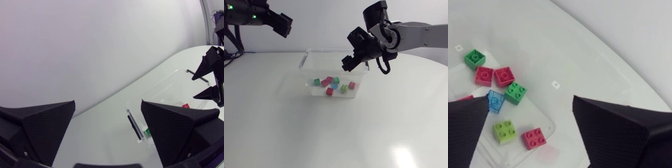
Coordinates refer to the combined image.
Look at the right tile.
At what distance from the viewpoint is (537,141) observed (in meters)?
0.279

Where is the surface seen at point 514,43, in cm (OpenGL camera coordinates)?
(-8.5, 7.6, -30.0)

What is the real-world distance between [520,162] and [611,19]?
0.468 metres

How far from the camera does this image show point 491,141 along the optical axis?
264mm

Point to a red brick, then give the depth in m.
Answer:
[533, 137], 0.280 m

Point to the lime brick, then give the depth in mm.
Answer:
[503,131], 262 mm

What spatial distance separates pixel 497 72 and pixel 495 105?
68 mm

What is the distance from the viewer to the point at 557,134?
32.3cm

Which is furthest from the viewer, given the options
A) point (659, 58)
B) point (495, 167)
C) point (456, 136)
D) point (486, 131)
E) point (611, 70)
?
point (659, 58)

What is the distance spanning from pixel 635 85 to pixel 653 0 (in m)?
0.262

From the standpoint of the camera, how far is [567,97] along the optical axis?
1.177ft

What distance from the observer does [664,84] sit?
51.8 centimetres

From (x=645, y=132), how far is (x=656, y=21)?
1.592 feet

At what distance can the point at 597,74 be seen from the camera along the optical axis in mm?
225

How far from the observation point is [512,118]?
30.0 cm

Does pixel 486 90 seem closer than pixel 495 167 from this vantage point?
No

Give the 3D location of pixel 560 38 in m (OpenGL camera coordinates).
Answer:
(0.001, 0.064, -0.233)

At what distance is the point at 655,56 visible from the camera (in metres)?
0.482

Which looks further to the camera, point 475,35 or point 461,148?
point 475,35
